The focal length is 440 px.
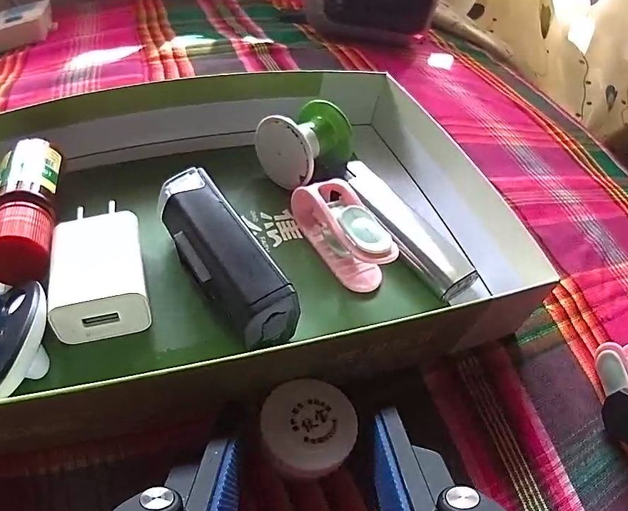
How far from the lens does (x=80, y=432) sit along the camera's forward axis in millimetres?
102

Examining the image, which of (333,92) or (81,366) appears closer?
(81,366)

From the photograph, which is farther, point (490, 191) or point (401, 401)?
point (490, 191)

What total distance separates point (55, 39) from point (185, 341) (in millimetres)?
338

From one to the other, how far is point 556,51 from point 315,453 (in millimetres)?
591

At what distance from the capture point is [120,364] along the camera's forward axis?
127 millimetres

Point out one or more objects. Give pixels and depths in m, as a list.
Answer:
- small round white cap (310, 430): 0.108 m
- green-rimmed box (135, 419): 0.105 m
- red-capped bottle (21, 216): 0.126 m

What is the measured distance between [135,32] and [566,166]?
362 millimetres

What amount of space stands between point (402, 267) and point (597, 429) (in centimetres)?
10.6

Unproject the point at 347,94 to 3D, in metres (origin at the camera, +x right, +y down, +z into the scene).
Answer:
(0.018, -0.087, 0.226)

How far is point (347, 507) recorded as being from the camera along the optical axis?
111 millimetres

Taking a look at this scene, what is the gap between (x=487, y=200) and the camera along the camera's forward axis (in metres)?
0.171

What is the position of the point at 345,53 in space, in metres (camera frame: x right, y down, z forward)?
(0.026, -0.166, 0.333)

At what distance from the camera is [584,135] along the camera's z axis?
33.1 centimetres

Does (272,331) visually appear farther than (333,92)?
No

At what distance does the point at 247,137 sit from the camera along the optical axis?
8.45 inches

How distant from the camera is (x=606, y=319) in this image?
18.1 cm

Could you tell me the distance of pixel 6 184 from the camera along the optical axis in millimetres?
132
